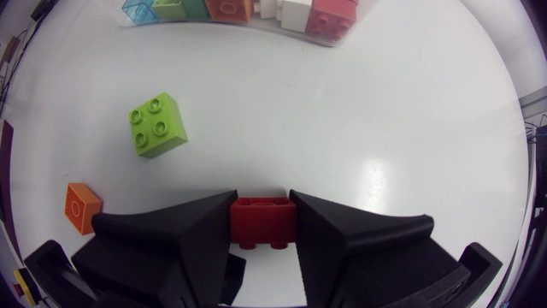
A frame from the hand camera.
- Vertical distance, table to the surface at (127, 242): 81 mm
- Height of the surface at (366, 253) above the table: 80 mm
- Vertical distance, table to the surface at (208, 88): 0 mm
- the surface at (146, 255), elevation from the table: 81 mm
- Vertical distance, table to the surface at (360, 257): 80 mm
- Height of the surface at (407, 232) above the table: 82 mm
